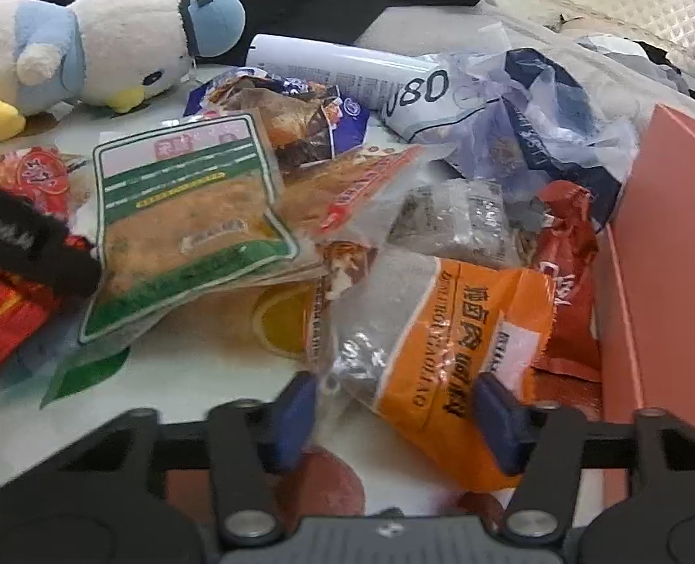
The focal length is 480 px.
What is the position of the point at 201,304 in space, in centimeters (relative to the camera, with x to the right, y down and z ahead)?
(-6.4, 1.0, 20.3)

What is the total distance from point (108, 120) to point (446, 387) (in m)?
0.357

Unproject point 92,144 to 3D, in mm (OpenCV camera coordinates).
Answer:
(-196, -102, 317)

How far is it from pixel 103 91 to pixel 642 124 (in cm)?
60.3

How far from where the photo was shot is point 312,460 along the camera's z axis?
157mm

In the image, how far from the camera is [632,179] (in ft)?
0.847

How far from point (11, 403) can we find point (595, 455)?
0.615ft

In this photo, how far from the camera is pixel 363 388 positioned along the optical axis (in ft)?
0.457

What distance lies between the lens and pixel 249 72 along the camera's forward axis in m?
0.346

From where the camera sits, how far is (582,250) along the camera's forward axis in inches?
9.44

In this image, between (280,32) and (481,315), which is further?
(280,32)

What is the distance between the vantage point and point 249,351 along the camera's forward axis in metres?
0.190

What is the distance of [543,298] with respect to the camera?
14.2 cm

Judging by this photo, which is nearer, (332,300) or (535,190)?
(332,300)

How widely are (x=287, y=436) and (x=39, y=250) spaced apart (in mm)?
89

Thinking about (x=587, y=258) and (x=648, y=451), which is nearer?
(x=648, y=451)

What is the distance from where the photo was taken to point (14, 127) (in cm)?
28.1

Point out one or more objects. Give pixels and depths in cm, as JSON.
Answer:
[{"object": "table", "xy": [204, 349], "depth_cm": 18.7}, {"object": "plush penguin", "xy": [87, 45], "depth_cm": 30.0}]
